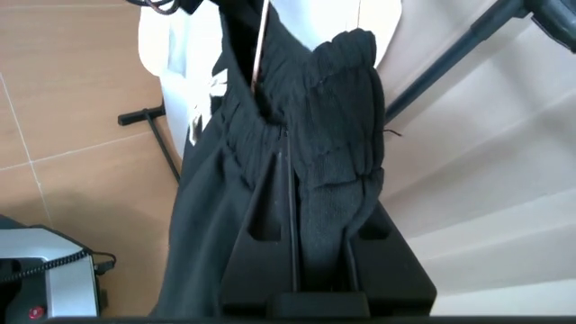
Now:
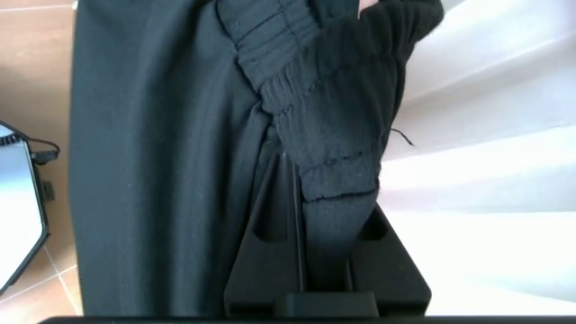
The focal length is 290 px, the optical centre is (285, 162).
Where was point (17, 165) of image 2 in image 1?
[83, 277]
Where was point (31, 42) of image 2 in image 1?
[99, 170]
